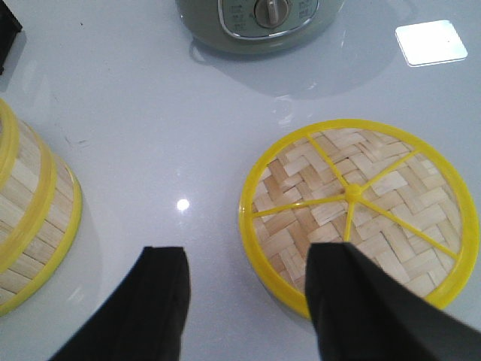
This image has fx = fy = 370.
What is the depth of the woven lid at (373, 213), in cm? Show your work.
Actual size ≈ 21.8 cm
Opposite edges: (239, 223), (474, 207)
Size in pixels = sqrt((474 - 239)^2 + (223 - 207)^2) = 236 px
Depth = focal length * actual size / size in pixels = 370 * 21.8 / 236 = 34.2 cm
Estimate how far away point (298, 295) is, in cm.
32.3
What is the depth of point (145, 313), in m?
0.078
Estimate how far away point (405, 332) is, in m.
0.066
